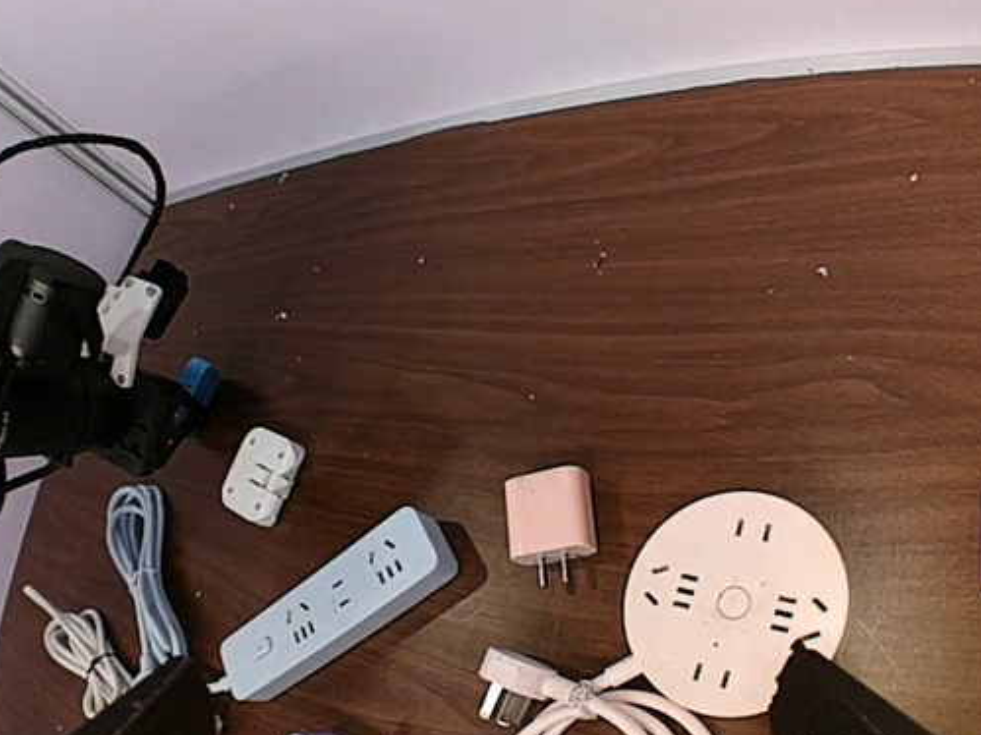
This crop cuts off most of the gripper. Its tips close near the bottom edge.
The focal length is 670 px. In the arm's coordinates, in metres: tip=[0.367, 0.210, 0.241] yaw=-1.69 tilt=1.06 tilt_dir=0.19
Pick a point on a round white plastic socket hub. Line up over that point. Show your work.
Round white plastic socket hub: at (742, 578)
Spot straight below the gripper: (722, 702)
Gap right in the image ≈ 0.015 m
Gap up in the image ≈ 0.053 m
Image right, in the arm's axes = (cos(yaw), sin(yaw)) = (cos(-1.69), sin(-1.69)) = (-0.119, -0.993)
Image up, in the arm's axes = (-sin(yaw), cos(yaw)) = (0.993, -0.119)
Move = gap right × image right + gap up × image up = 0.015 × (-0.119, -0.993) + 0.053 × (0.993, -0.119) = (0.051, -0.021) m
New position = tip + move = (0.367, 0.210) + (0.051, -0.021) = (0.418, 0.189) m
Length of the move = √(0.051² + (-0.021)²) = 0.055 m
Lined up to begin with (within 0.02 m)? 0.055 ≥ 0.02, so no
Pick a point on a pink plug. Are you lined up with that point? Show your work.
Pink plug: at (549, 515)
Spot straight below the gripper: (722, 702)
Gap right in the image ≈ -0.076 m
Gap up in the image ≈ 0.101 m
Image right, in the arm's axes = (cos(yaw), sin(yaw)) = (cos(-1.69), sin(-1.69)) = (-0.119, -0.993)
Image up, in the arm's axes = (-sin(yaw), cos(yaw)) = (0.993, -0.119)
Move = gap right × image right + gap up × image up = -0.076 × (-0.119, -0.993) + 0.101 × (0.993, -0.119) = (0.109, 0.063) m
New position = tip + move = (0.367, 0.210) + (0.109, 0.063) = (0.476, 0.273) m
Length of the move = √(0.109² + 0.063²) = 0.126 m
Lined up (within 0.02 m)? 0.126 ≥ 0.02, so no
